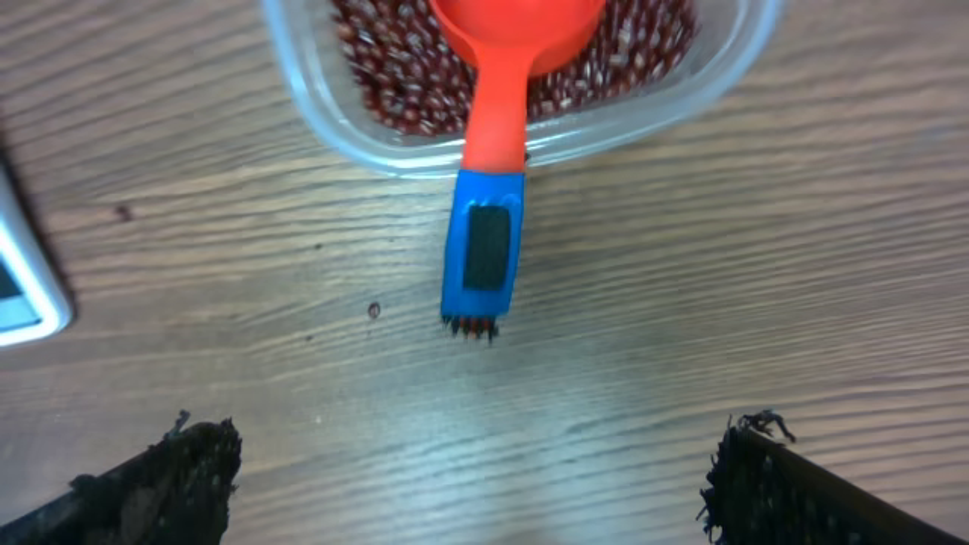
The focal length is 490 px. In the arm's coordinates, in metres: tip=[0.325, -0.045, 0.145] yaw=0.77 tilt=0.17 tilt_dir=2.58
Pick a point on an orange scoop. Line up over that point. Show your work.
Orange scoop: at (517, 37)
Spot straight below the gripper: (489, 331)
Gap right in the image ≈ 0.008 m
Gap up in the image ≈ 0.093 m
Image right, in the arm's axes = (cos(yaw), sin(yaw)) = (cos(0.77), sin(0.77)) = (0.718, 0.696)
Image up, in the arm's axes = (-sin(yaw), cos(yaw)) = (-0.696, 0.718)
Move = gap right · image right + gap up · image up = 0.008 · (0.718, 0.696) + 0.093 · (-0.696, 0.718) = (-0.059, 0.072) m
Goal = tip + move = (0.325, -0.045) + (-0.059, 0.072) = (0.266, 0.027) m
Distance to move = √((-0.059)² + 0.072²) = 0.093 m
Lined up before the move (within 0.02 m)? 0.093 ≥ 0.02, so no
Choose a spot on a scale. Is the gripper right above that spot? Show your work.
Scale: at (35, 308)
Spot straight below the gripper: (489, 331)
Gap right in the image ≈ -0.237 m
Gap up in the image ≈ -0.026 m (measured in the arm's xy plane; from this camera angle, the point appears above the landing spot)
Image right, in the arm's axes = (cos(yaw), sin(yaw)) = (cos(0.77), sin(0.77)) = (0.718, 0.696)
Image up, in the arm's axes = (-sin(yaw), cos(yaw)) = (-0.696, 0.718)
Move = gap right · image right + gap up · image up = -0.237 · (0.718, 0.696) + (-0.026) · (-0.696, 0.718) = (-0.152, -0.184) m
Goal = tip + move = (0.325, -0.045) + (-0.152, -0.184) = (0.173, -0.229) m
Distance to move = √((-0.152)² + (-0.184)²) = 0.239 m
Lined up (within 0.02 m)? 0.239 ≥ 0.02, so no
